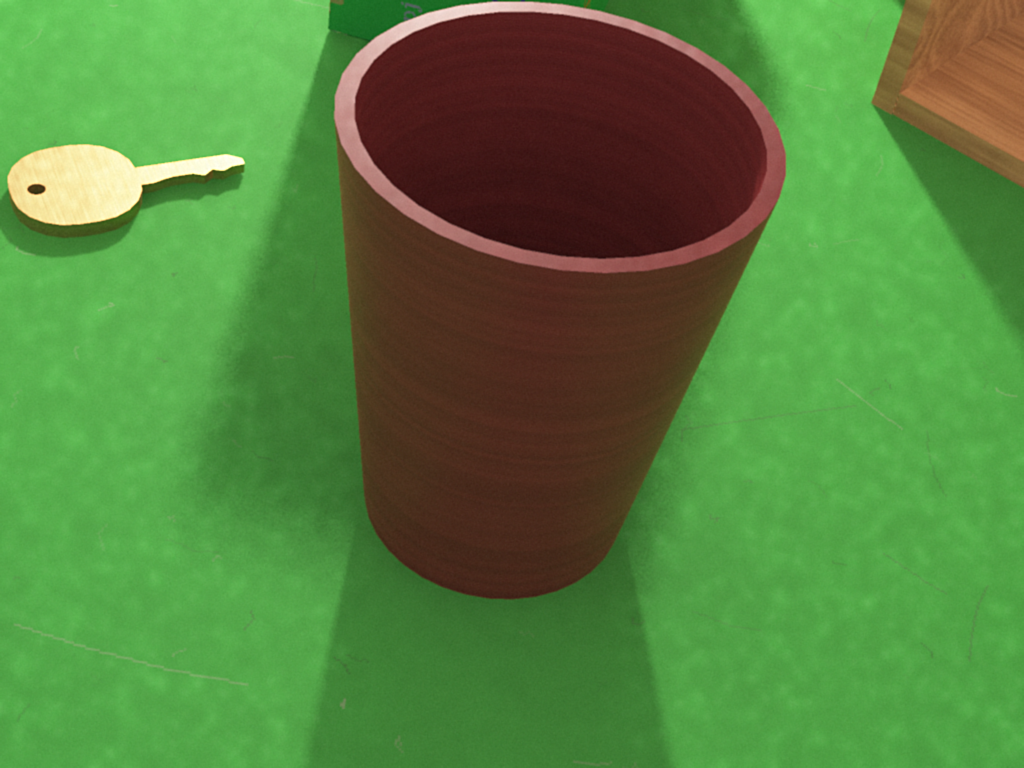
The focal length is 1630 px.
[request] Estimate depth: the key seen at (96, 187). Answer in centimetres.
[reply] 36 cm
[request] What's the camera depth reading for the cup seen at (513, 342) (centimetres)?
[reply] 24 cm
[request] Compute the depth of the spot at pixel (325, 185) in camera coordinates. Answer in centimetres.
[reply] 37 cm
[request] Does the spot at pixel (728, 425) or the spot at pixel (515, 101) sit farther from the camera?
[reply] the spot at pixel (728, 425)
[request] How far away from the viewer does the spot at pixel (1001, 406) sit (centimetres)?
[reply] 35 cm
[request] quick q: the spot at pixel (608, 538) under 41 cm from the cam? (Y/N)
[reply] Y
